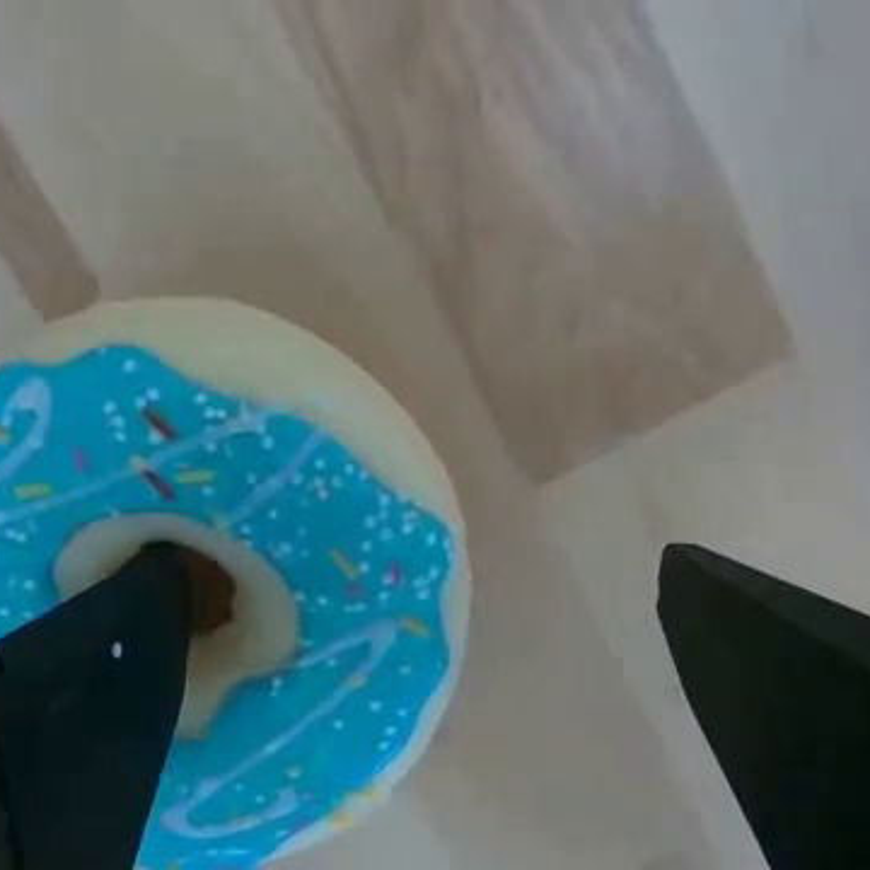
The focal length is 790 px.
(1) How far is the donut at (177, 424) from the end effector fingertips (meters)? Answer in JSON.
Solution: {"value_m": 0.04}
